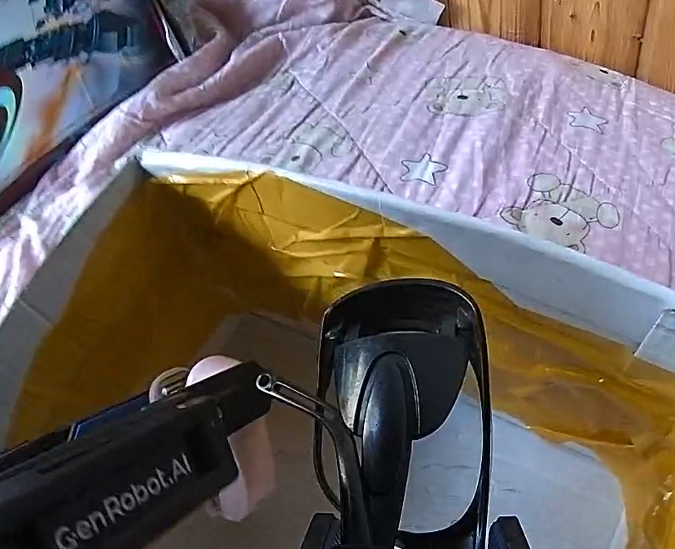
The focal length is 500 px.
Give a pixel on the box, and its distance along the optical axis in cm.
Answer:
[578, 271], 11.4 cm

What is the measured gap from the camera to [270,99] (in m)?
0.396

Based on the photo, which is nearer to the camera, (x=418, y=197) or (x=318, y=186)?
(x=318, y=186)

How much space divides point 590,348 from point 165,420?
0.371 feet

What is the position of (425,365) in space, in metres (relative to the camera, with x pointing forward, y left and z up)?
(0.123, -0.022, -0.023)

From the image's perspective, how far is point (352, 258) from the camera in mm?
169

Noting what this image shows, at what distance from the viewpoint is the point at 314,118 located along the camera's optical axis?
1.200 feet

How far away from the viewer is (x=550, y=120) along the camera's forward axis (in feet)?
1.047

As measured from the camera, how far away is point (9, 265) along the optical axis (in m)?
0.366

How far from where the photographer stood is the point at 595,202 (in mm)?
270

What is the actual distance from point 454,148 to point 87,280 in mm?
233

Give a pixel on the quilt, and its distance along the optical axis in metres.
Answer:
(659, 116), 0.307 metres

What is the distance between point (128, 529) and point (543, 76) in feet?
1.291

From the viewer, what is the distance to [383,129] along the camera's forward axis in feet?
1.119

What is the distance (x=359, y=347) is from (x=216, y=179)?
85 mm

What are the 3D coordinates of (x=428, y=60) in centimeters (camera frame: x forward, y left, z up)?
(39.0, -6.8, 18.2)

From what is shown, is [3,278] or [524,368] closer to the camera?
[524,368]

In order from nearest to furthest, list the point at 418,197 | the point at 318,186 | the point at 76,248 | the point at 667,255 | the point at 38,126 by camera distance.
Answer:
the point at 318,186 → the point at 76,248 → the point at 667,255 → the point at 418,197 → the point at 38,126

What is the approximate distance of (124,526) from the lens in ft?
0.231

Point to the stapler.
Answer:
[244, 475]
